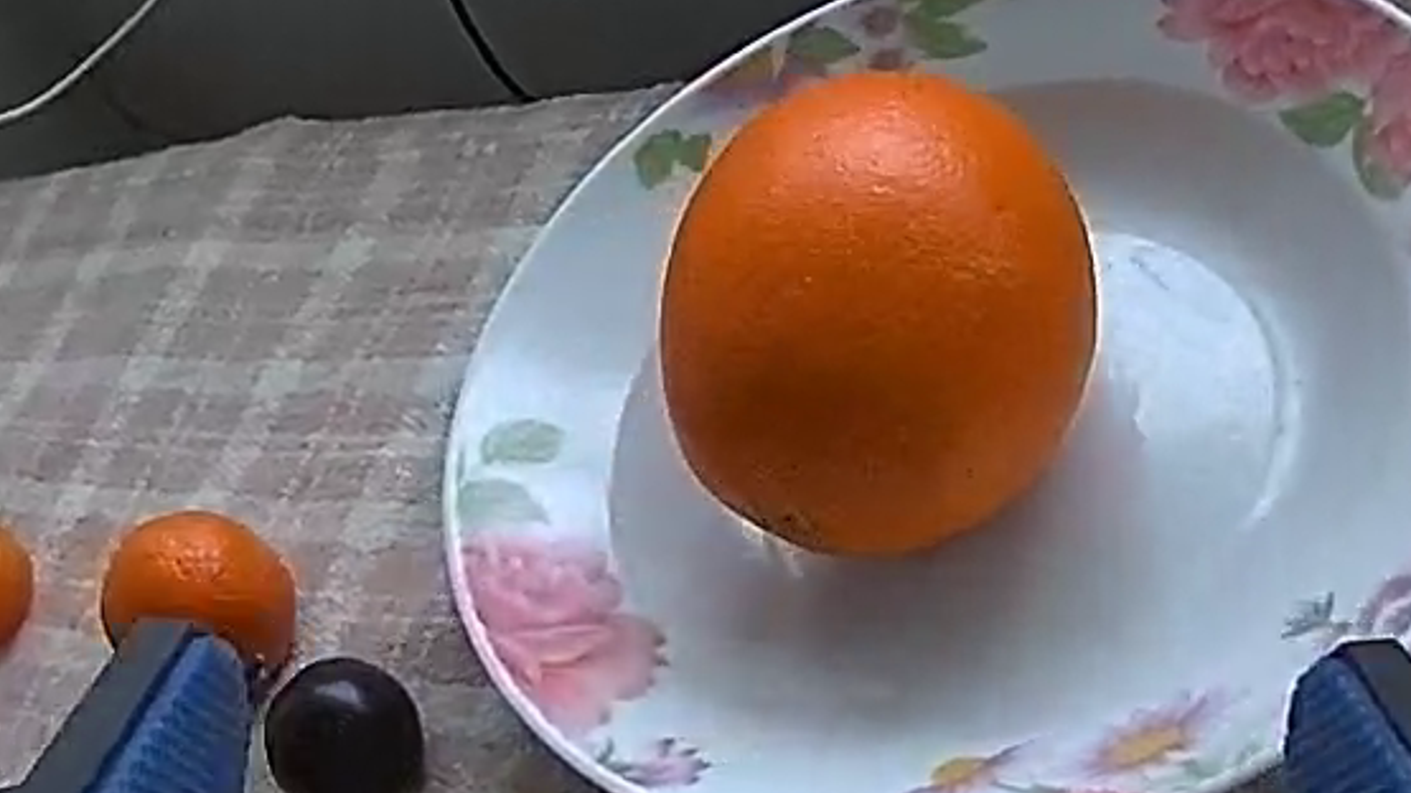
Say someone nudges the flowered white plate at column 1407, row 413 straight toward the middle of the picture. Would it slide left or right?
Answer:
left
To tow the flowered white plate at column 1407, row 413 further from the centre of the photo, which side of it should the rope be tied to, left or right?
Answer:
right
